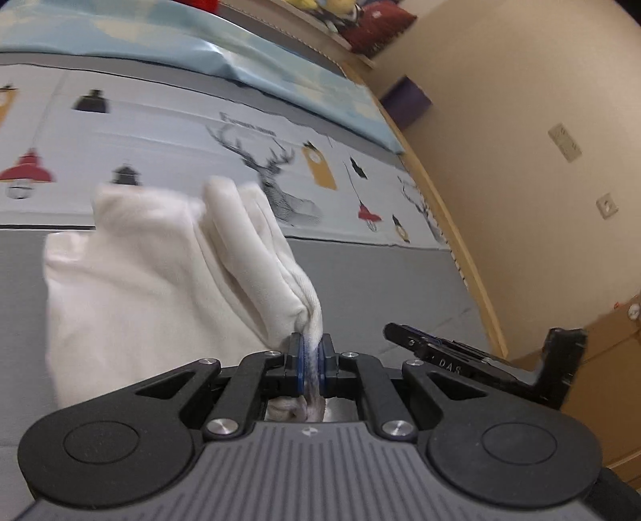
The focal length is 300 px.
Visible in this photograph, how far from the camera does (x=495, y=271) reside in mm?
1081

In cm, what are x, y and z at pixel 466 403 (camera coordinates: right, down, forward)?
(4.0, 3.5, 6.5)

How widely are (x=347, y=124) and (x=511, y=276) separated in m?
0.88

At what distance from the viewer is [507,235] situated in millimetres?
1048

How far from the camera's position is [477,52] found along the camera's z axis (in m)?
1.05

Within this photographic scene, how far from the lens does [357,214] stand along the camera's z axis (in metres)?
0.61

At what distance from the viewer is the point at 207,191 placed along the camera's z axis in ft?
0.50

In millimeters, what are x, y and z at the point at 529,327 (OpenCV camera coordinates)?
(886, 237, 973)

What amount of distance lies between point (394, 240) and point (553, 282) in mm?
821

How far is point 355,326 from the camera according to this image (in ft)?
1.45

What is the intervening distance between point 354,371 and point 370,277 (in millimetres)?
436

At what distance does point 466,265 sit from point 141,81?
39.15 inches

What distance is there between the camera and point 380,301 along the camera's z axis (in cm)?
51.6

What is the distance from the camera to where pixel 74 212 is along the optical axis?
0.773ft

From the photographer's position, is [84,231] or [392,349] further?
[392,349]

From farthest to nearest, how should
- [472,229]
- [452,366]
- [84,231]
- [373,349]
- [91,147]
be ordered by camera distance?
[472,229]
[373,349]
[91,147]
[84,231]
[452,366]

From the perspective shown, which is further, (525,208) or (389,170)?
(525,208)

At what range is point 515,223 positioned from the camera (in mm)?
1028

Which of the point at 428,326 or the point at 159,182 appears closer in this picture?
the point at 159,182

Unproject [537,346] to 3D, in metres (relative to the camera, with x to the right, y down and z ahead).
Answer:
(0.922, 0.317, 0.937)

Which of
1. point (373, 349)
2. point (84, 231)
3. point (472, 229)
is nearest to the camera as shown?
point (84, 231)

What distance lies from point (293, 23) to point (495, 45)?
101.5 cm

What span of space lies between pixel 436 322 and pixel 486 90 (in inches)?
47.35
